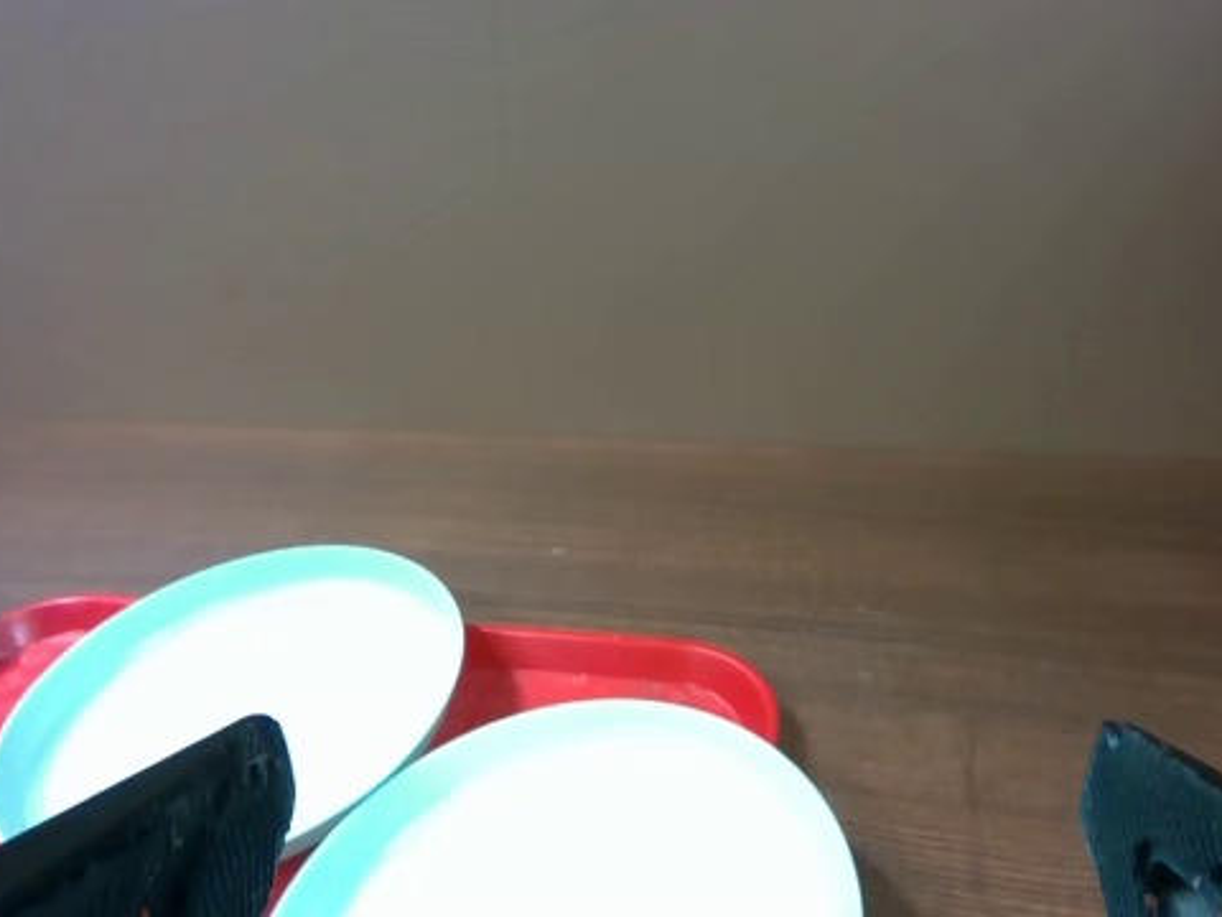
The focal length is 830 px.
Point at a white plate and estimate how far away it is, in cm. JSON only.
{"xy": [306, 635], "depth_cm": 40.6}
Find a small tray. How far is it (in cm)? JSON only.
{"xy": [533, 666], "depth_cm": 39.2}
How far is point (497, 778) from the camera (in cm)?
31.4
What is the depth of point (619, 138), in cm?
55.0
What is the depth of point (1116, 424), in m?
0.586
